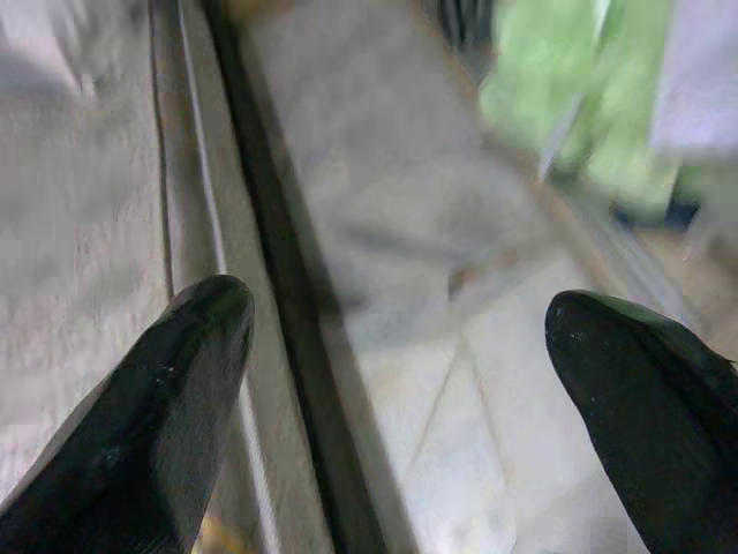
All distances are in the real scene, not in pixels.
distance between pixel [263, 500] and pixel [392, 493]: 33.6 cm
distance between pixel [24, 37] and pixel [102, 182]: 29.3 cm
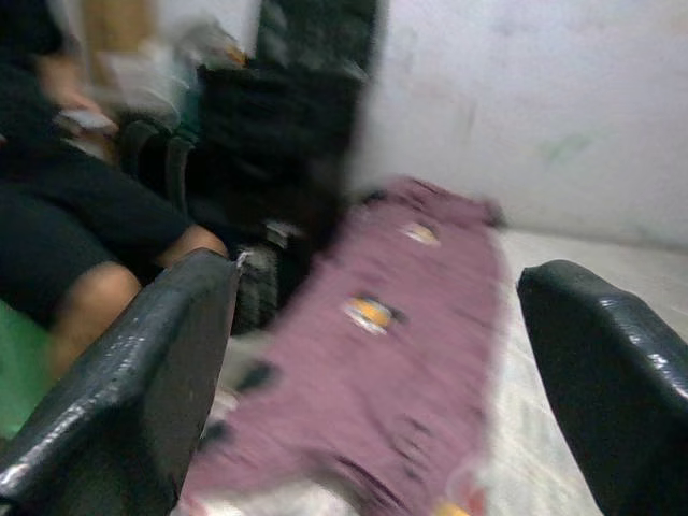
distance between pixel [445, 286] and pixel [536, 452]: 46.2 cm
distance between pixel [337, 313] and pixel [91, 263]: 48.1 cm
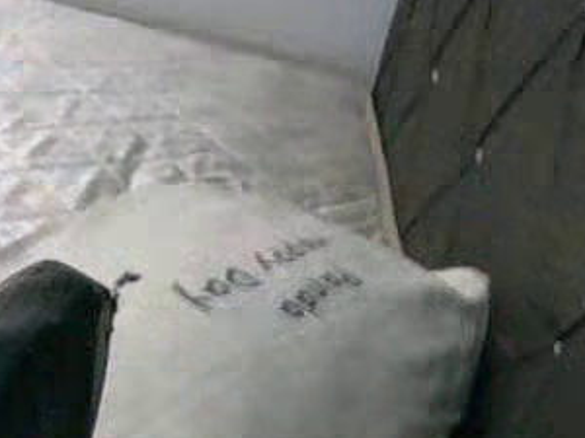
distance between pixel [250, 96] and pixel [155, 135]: 24.4 cm
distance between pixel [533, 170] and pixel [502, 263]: 7.6 cm
